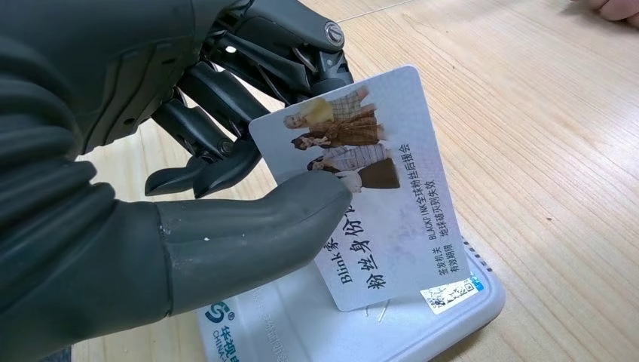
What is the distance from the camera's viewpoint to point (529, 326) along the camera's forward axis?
0.459ft

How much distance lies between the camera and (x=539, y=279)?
0.153 m

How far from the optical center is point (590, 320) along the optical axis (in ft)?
0.460

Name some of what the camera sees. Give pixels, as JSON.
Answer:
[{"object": "card reader", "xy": [467, 309]}, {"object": "ID card", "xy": [377, 204]}]
